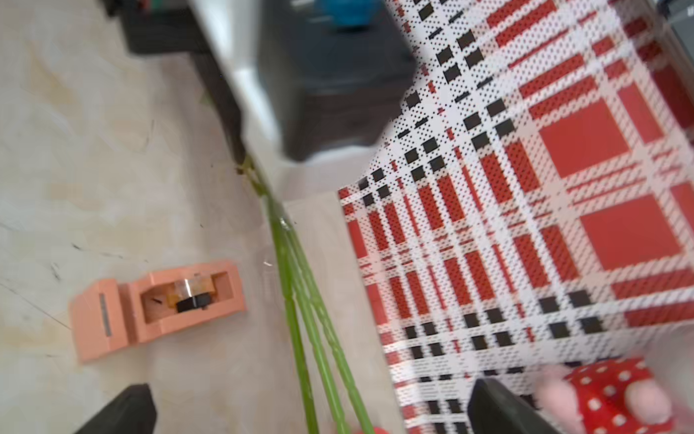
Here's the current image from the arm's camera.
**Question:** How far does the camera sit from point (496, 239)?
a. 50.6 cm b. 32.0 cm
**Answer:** a

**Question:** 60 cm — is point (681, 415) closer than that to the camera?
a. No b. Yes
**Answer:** b

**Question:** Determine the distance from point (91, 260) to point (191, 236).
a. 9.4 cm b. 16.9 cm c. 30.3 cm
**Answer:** a

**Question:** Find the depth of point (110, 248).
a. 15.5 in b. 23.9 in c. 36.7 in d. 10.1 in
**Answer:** d

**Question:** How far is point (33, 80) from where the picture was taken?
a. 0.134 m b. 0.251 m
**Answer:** b

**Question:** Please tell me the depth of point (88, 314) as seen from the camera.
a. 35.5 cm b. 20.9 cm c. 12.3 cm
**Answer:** b

